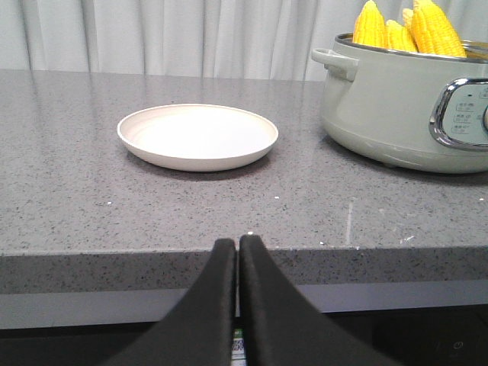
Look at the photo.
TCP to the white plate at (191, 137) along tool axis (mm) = 375
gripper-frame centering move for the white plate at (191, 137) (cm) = 5 left, 7 down
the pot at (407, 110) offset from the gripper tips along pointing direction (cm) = 29
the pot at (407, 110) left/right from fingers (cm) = 19 right
